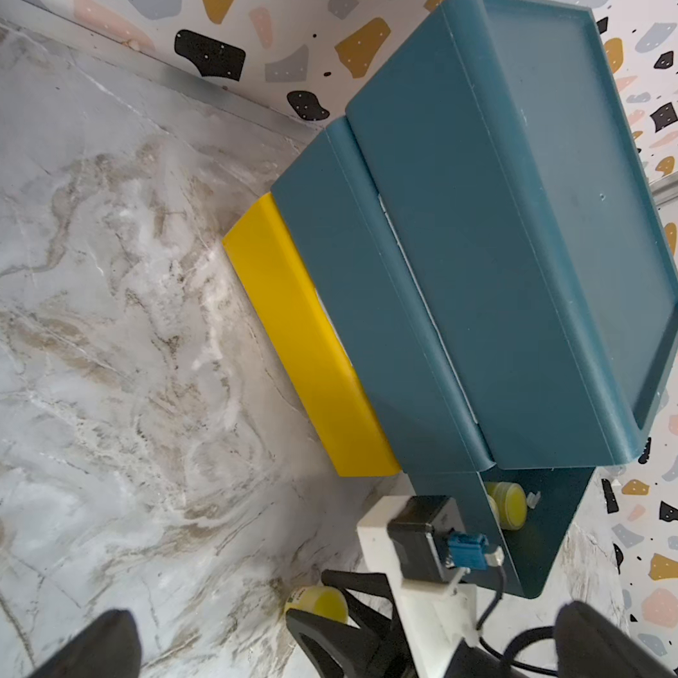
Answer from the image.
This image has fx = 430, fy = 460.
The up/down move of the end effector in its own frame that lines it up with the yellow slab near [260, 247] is 33 mm up.
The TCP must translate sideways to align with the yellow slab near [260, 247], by 58 mm left.
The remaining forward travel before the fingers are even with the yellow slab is 240 mm.
